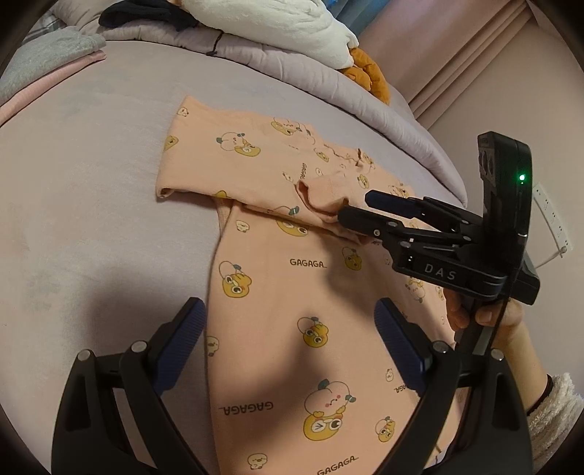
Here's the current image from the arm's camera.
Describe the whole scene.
A peach garment with a cartoon print and the word "GAGAGA" is spread over a light grey surface that looks like a bed, with part of it folded over. A person's hand on the right holds a black gripper device against the fabric, while another pair of black jaws shows at the bottom edge. Other folded or piled fabric and a white pillow-like item lie along the back and left.
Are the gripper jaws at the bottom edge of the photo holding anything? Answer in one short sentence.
No, the jaws are open and not gripping anything.
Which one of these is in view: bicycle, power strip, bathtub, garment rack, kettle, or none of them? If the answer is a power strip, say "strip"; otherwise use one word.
strip
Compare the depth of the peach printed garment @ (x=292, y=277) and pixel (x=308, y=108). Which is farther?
Pixel (x=308, y=108).
